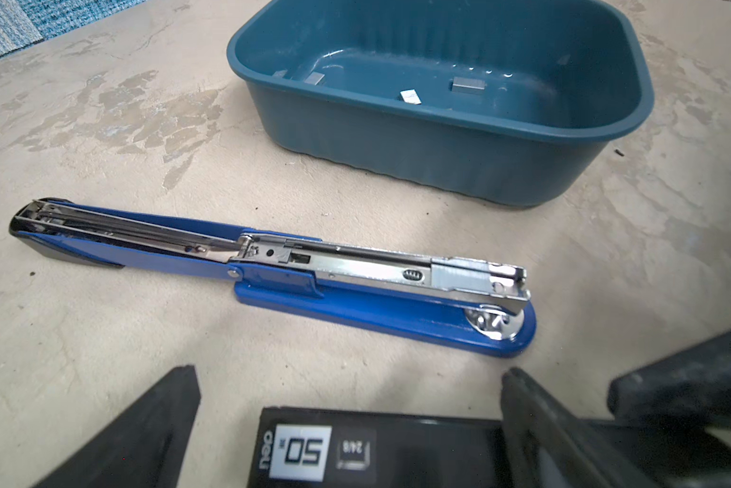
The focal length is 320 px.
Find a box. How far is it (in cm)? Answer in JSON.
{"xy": [377, 451], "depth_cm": 9.9}
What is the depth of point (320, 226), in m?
0.202
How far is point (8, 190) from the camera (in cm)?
23.9
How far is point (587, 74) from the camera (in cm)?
22.0
